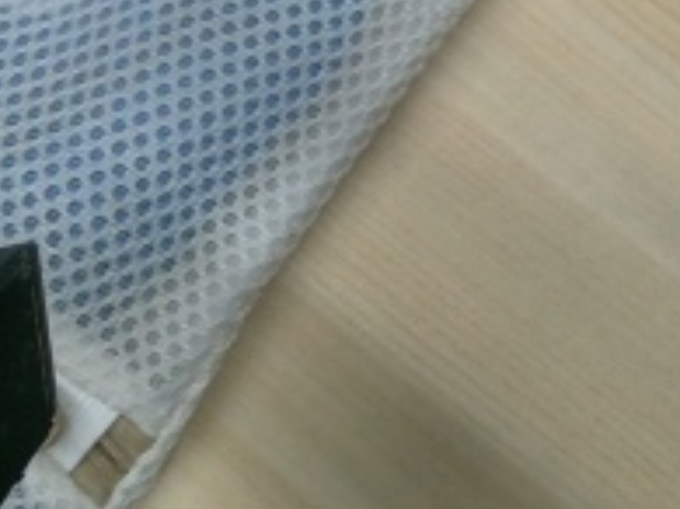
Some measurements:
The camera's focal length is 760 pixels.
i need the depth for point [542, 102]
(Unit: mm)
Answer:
about 161 mm
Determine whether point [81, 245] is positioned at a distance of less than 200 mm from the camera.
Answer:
yep
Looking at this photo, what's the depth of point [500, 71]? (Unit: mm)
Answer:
about 162 mm
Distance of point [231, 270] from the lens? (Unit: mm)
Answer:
about 145 mm
